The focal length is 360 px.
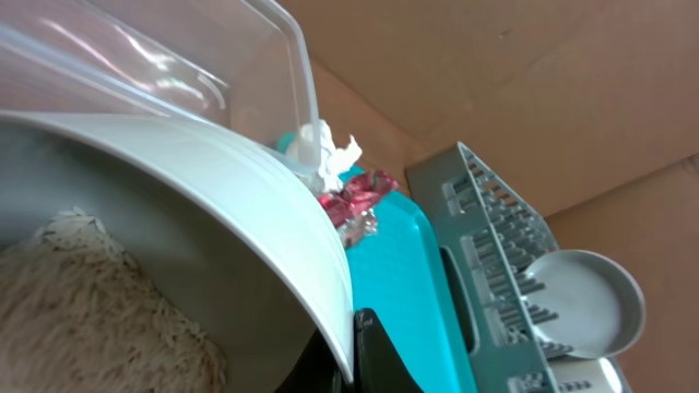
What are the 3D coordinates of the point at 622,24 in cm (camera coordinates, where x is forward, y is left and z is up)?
(58.4, -45.1, 28.7)

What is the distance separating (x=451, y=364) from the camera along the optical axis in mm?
439

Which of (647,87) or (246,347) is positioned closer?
(246,347)

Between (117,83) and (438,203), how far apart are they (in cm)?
47.8

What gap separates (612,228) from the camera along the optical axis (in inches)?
40.96

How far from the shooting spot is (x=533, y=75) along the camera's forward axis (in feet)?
2.145

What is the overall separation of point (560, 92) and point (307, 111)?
0.632 meters

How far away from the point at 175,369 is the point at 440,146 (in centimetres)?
74.0

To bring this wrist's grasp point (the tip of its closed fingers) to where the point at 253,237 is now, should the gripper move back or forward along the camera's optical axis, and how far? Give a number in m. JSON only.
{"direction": "back", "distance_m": 0.030}

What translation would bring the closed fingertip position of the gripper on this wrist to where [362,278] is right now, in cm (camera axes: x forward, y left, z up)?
(28.8, -1.4, -5.4)

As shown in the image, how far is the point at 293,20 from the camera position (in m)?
0.324

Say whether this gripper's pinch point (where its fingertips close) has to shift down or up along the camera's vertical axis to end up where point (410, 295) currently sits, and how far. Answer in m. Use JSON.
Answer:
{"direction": "down", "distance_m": 0.088}

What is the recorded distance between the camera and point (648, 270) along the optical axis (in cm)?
95.7

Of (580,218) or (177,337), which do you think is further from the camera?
(580,218)

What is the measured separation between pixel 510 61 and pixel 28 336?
700 mm

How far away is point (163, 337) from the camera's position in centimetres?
12.5

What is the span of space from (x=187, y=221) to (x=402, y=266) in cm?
37.5

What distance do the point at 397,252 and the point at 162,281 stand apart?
0.363 m

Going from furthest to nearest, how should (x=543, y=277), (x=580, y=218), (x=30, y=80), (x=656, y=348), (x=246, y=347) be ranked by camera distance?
(x=580, y=218) > (x=656, y=348) > (x=543, y=277) > (x=30, y=80) > (x=246, y=347)

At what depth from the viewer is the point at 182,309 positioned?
13.1 cm

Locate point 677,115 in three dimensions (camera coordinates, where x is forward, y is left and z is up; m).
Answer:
(0.792, -0.738, 0.186)

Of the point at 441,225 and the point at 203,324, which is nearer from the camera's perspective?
the point at 203,324

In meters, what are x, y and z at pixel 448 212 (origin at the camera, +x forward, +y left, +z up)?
(0.549, -0.151, -0.023)

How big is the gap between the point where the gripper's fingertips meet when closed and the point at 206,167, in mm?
54

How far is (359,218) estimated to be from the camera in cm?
34.6

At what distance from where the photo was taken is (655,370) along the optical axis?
2.912ft

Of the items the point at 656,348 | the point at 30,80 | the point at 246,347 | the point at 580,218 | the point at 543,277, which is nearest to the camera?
the point at 246,347
